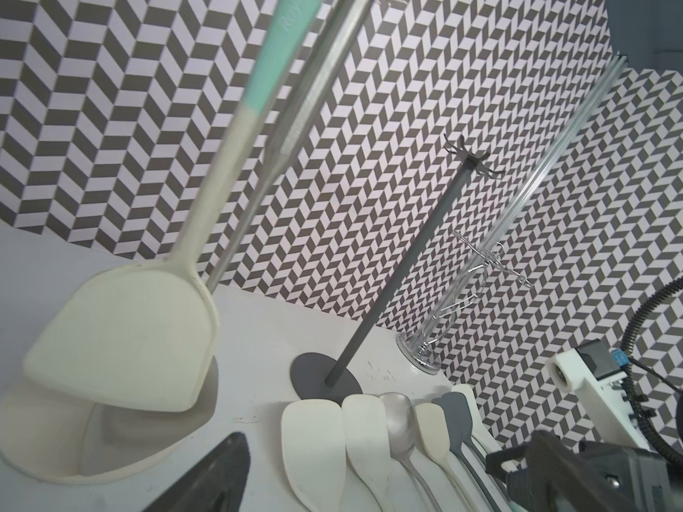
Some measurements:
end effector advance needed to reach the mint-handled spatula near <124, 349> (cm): 9
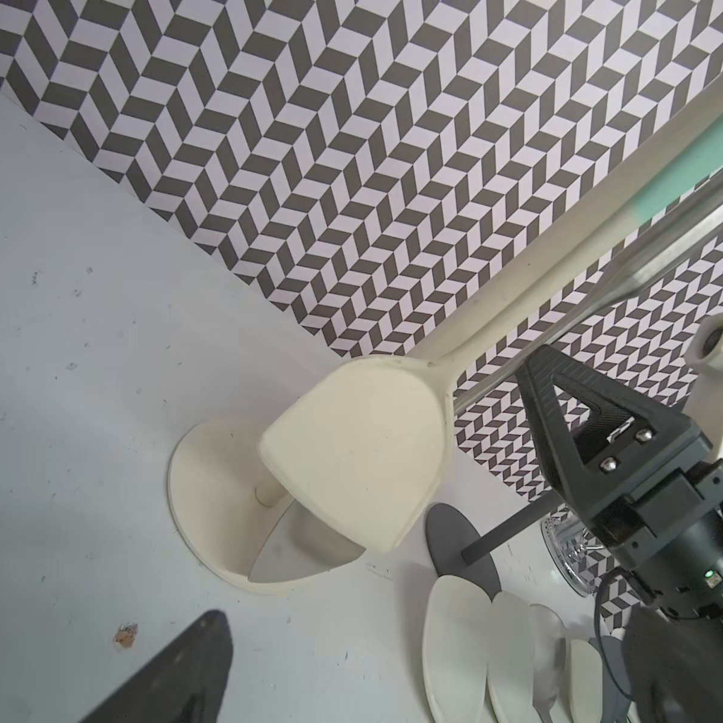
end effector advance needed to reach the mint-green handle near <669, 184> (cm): 12
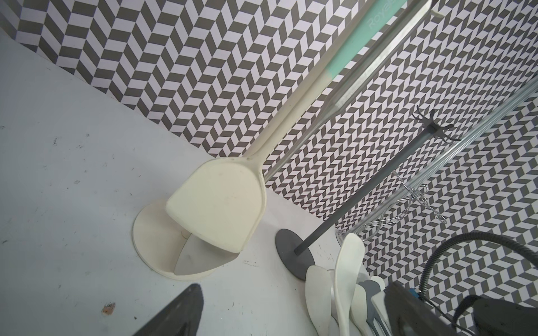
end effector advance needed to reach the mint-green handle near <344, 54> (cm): 13
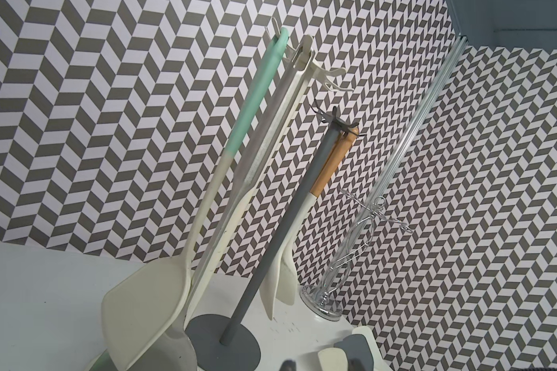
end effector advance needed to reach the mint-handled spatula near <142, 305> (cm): 13
